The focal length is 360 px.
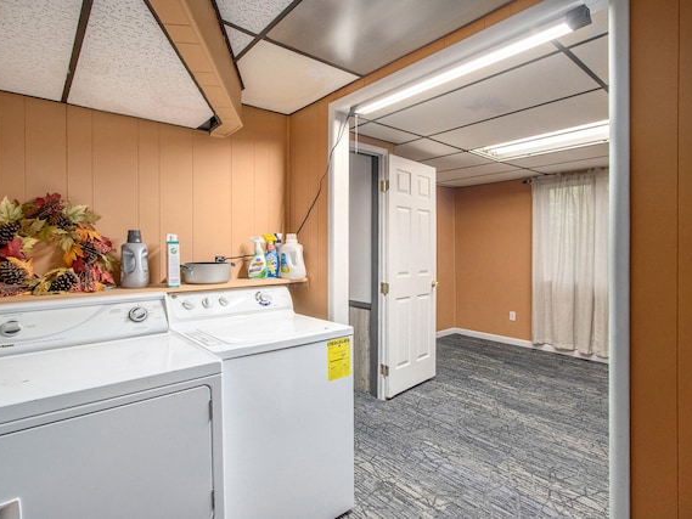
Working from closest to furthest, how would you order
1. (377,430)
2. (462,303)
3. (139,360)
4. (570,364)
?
(139,360) → (377,430) → (570,364) → (462,303)

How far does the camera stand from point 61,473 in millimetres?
959

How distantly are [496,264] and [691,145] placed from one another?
4115 millimetres

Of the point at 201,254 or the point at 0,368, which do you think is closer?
the point at 0,368

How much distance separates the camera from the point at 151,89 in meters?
1.56

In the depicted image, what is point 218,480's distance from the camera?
1247mm

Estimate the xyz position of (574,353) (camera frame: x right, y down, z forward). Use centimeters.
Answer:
(269, 111, 434)

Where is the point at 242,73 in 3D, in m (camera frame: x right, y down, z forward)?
(-0.54, -0.98, 1.87)

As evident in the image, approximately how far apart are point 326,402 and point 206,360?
0.63 meters

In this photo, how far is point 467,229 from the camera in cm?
528

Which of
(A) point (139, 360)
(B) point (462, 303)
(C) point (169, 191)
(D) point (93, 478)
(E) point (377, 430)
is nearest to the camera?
(D) point (93, 478)

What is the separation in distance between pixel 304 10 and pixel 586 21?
1.00 m

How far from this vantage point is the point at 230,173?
2215 mm

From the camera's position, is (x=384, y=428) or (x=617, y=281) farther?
(x=384, y=428)

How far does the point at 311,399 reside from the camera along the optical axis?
159 centimetres

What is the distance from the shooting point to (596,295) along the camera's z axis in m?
4.15

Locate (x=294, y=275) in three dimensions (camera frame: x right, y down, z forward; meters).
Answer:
(-0.32, 0.10, 2.22)

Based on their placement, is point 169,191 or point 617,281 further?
point 169,191

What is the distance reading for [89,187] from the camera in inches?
68.7

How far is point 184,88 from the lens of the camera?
156 cm

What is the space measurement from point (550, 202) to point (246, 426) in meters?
4.41

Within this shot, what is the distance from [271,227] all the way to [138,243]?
2.84ft

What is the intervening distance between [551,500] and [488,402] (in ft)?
3.83
